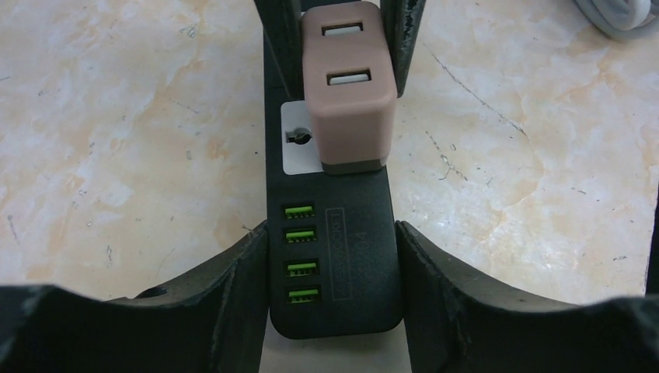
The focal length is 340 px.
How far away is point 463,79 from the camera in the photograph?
0.18 meters

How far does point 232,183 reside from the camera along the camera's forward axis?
0.17m

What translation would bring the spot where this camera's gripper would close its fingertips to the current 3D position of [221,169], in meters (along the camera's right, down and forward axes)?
(-0.059, -0.028, 0.024)

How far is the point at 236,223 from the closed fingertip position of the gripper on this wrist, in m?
0.05

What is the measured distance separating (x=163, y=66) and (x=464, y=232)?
0.634ft

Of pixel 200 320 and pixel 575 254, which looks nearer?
pixel 200 320

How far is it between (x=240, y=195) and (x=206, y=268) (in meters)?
0.08

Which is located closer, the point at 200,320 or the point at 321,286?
the point at 200,320

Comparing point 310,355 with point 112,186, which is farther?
point 112,186

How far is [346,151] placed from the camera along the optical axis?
0.359 ft

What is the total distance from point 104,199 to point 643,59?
0.29 metres

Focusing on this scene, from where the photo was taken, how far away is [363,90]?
92 millimetres

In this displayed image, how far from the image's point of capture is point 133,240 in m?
0.16

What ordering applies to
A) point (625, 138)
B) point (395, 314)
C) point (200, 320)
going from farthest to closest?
point (625, 138) → point (395, 314) → point (200, 320)

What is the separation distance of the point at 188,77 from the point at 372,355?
0.18m

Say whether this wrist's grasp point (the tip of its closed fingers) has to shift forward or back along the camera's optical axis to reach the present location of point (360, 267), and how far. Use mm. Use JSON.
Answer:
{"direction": "back", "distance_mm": 30}

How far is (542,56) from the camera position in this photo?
184mm

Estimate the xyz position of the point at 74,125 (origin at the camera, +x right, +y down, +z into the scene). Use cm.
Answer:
(-15.0, -3.5, 19.0)

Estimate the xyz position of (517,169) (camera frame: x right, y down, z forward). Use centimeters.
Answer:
(8.8, -0.8, 16.2)

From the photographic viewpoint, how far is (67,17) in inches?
8.71

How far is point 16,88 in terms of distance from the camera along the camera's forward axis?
203 millimetres

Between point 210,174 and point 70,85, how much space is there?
114mm

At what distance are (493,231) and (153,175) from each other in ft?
0.56

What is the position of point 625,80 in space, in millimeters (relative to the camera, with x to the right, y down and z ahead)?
(153, -56, 175)

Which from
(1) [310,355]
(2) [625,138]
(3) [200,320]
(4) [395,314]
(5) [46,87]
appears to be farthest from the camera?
(5) [46,87]

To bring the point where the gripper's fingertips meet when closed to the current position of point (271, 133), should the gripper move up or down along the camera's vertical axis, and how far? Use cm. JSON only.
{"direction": "up", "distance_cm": 4.1}

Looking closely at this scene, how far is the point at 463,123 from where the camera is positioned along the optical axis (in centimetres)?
17.3
